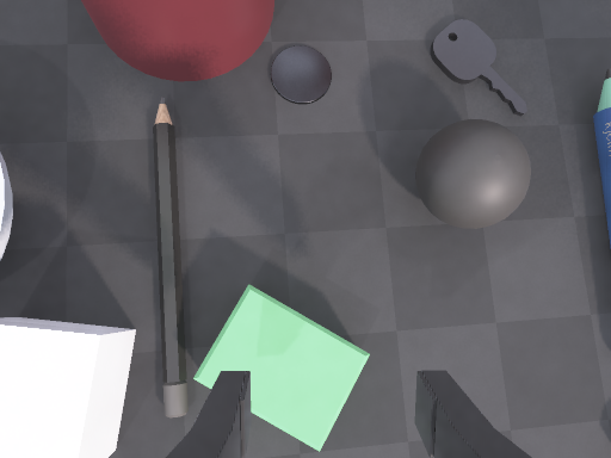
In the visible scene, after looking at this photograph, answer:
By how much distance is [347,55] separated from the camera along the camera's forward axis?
0.660 ft

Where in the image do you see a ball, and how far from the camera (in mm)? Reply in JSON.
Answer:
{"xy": [473, 173], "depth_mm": 157}

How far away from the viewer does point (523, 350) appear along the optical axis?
0.616 ft

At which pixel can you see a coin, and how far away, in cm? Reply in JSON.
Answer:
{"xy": [301, 74], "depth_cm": 19.5}

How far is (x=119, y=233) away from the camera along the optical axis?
0.588 ft

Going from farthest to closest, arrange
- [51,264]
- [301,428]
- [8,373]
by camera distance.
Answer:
[51,264]
[301,428]
[8,373]

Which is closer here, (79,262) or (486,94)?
(79,262)

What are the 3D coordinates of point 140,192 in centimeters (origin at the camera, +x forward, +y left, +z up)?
(18.3, 6.3, 1.4)

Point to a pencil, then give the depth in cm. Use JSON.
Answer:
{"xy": [170, 266], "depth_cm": 17.2}

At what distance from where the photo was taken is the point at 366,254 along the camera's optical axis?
0.188 meters

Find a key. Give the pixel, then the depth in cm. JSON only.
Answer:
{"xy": [471, 60], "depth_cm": 20.3}

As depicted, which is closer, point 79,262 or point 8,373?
point 8,373

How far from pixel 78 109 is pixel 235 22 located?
0.071m

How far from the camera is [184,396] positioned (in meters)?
0.166

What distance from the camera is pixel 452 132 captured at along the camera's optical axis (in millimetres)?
165

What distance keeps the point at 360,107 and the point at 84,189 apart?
0.371 feet

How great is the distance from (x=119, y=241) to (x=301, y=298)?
0.233 feet

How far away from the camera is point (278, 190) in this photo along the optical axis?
0.188m

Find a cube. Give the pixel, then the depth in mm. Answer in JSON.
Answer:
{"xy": [61, 388], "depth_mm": 131}

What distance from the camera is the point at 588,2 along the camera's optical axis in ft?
0.715

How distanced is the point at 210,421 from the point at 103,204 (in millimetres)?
107

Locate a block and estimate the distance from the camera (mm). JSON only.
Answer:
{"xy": [285, 365], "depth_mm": 157}

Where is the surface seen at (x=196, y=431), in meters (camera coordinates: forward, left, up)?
(0.102, 0.023, -0.043)
